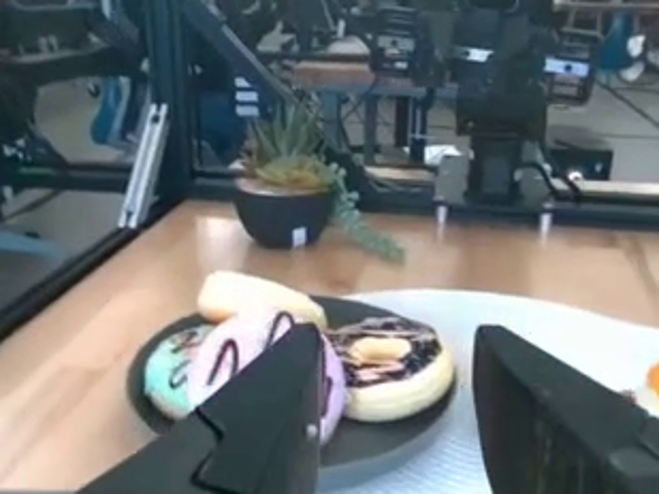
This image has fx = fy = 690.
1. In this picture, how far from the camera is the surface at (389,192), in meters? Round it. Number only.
0.75
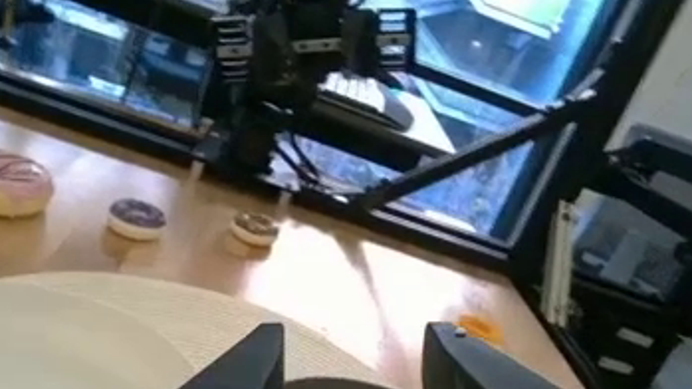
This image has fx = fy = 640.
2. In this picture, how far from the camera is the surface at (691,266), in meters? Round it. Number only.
0.81
